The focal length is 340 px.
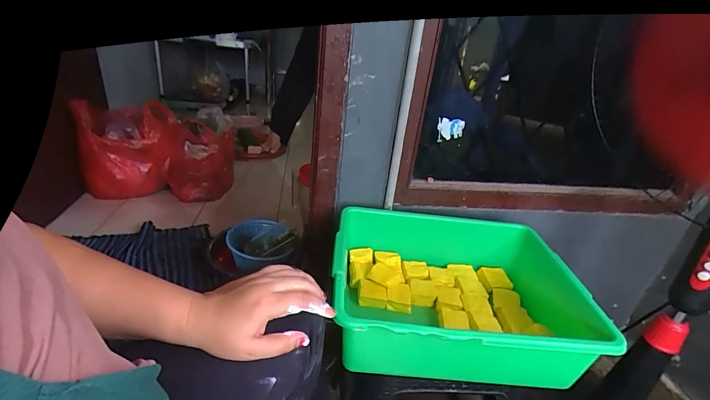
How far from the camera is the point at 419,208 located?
2.481 ft

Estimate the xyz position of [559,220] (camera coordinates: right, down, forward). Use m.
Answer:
(0.490, 0.048, 0.823)

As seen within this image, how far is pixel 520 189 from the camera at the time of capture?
30.69 inches

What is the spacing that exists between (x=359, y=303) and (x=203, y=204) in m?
0.93

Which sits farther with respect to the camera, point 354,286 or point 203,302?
point 354,286

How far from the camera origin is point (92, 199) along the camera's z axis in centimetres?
124.8

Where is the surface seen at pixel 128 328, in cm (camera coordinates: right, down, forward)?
(-22.1, 12.5, 33.6)

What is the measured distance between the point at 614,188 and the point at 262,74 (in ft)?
6.89

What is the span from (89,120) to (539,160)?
4.394 ft

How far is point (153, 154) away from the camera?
124.4 centimetres

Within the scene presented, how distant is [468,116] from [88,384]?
0.74 meters

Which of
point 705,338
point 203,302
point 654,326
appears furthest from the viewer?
point 705,338

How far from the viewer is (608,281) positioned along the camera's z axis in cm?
94.9

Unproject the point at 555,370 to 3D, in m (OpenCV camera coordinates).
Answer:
(0.271, 0.230, 0.465)

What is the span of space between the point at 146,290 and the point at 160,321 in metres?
0.04

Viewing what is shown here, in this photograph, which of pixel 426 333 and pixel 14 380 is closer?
pixel 14 380

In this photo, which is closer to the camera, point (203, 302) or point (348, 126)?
point (203, 302)

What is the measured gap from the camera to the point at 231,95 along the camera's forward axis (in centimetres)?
212.2

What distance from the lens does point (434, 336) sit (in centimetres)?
42.7

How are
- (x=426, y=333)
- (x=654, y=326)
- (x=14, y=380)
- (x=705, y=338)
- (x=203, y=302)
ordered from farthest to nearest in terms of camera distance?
(x=705, y=338), (x=654, y=326), (x=426, y=333), (x=203, y=302), (x=14, y=380)

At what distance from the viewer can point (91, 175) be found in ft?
3.88

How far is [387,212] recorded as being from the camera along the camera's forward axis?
2.215 ft

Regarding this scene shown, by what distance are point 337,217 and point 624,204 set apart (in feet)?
2.30
